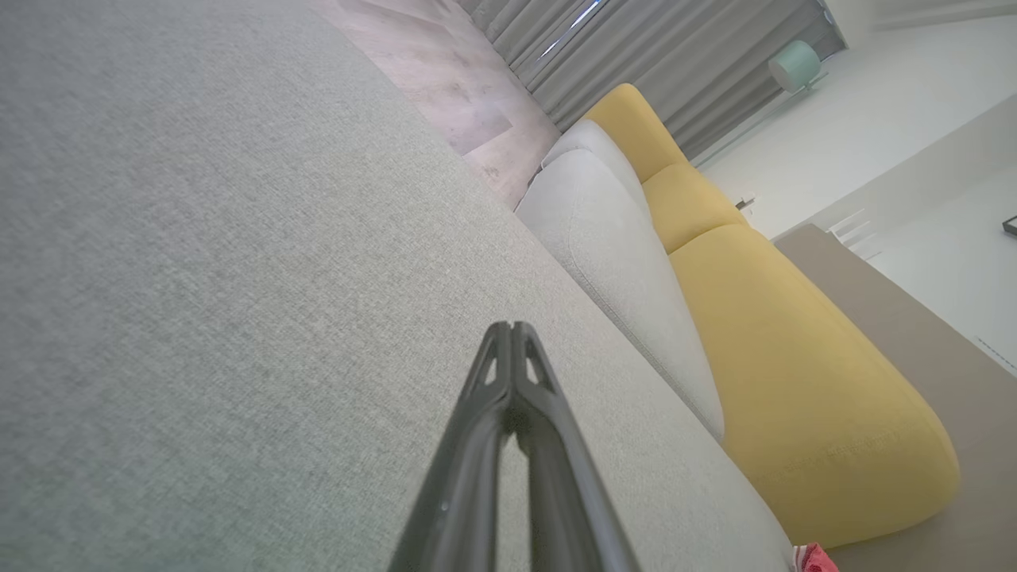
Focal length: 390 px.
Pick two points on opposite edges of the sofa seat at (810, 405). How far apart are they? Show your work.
Real size ≈ 109.6 cm
Edge pixels: (692, 241), (900, 529)
Apparent size = sqrt((900 - 692)^2 + (529 - 241)^2) = 355 px
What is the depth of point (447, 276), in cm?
24.7
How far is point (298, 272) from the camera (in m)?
0.171
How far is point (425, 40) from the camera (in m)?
1.843
